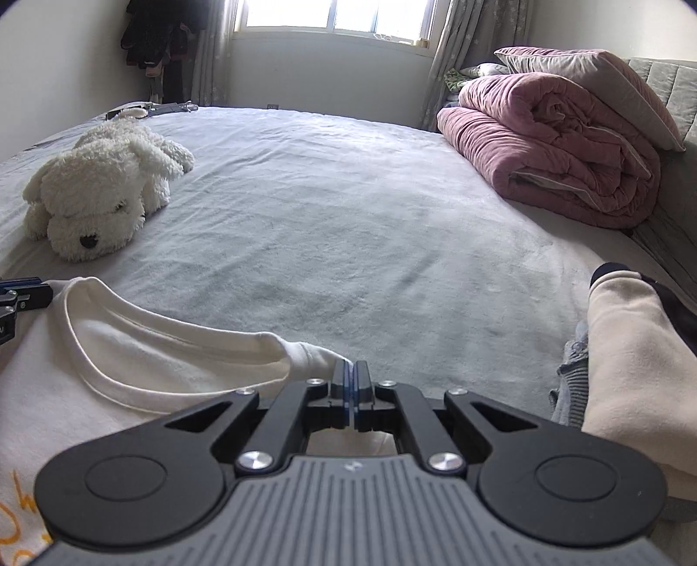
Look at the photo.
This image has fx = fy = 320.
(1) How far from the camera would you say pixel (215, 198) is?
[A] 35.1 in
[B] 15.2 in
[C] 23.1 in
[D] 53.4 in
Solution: B
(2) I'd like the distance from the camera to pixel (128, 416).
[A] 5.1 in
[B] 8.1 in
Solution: A
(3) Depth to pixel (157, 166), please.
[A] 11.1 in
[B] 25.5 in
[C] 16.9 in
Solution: A
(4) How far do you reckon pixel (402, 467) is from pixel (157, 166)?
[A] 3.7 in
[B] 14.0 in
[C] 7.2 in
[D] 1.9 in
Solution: B
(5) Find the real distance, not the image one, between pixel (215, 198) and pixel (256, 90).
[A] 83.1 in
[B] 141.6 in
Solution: A
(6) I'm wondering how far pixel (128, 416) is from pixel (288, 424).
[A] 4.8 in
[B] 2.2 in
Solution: A
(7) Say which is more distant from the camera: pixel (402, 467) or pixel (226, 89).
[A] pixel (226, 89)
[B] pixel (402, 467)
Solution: A
